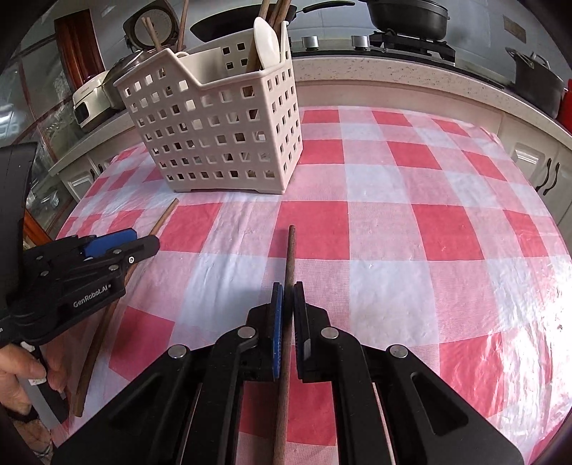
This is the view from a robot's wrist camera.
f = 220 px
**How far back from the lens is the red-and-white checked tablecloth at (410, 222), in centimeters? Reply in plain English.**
The red-and-white checked tablecloth at (410, 222) sits 15.4 centimeters from the camera.

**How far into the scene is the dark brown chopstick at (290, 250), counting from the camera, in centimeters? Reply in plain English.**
Along the camera's viewing axis, the dark brown chopstick at (290, 250) is 14.7 centimeters out.

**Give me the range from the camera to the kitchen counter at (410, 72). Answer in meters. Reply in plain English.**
The kitchen counter at (410, 72) has a depth from the camera of 0.236 meters.

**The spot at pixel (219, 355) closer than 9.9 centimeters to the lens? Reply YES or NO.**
YES

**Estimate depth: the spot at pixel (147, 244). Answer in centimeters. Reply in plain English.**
From where the picture was taken, the spot at pixel (147, 244) is about 15.7 centimeters away.

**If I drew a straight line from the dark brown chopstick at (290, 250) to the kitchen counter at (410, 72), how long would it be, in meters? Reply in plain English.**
The vector from the dark brown chopstick at (290, 250) to the kitchen counter at (410, 72) has a length of 0.344 meters.

